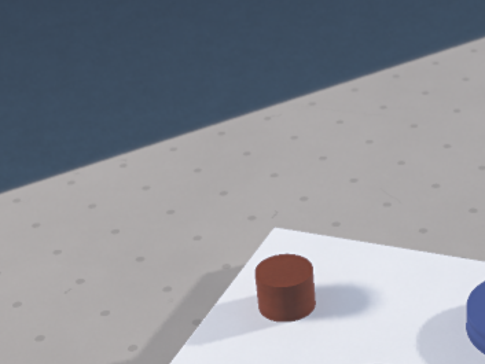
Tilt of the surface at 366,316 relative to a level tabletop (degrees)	0
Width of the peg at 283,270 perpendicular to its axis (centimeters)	2.0
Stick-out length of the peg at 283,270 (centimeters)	1.5
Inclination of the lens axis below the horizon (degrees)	30
